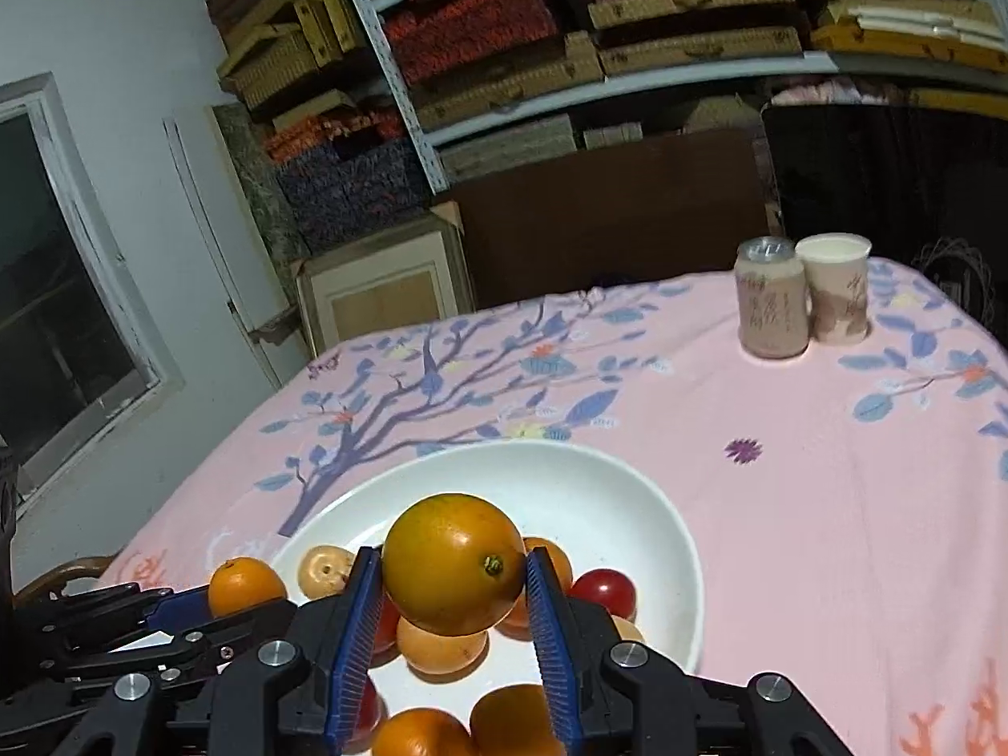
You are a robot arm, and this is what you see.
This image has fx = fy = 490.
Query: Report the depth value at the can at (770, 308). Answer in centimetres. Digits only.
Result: 33.0
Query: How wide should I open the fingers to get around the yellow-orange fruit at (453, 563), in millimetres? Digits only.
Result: 34
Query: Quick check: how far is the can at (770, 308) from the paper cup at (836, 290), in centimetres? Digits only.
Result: 6.6
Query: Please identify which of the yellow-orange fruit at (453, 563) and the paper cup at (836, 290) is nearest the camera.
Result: yellow-orange fruit
